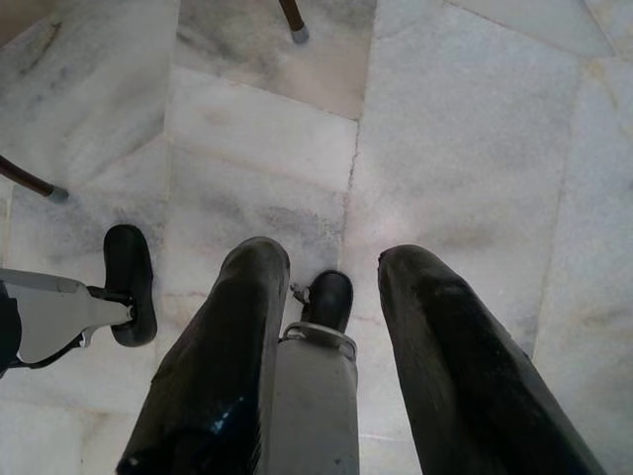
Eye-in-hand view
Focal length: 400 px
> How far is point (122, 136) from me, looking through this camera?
0.647 meters
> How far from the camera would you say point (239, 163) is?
0.638 meters
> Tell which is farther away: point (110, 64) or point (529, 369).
Point (110, 64)
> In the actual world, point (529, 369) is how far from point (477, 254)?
0.605 meters
